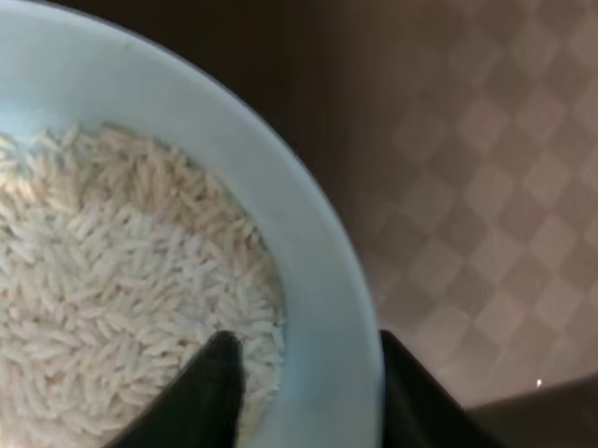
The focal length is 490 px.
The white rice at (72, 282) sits ten centimetres from the camera.
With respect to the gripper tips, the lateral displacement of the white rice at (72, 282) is five centimetres to the left.
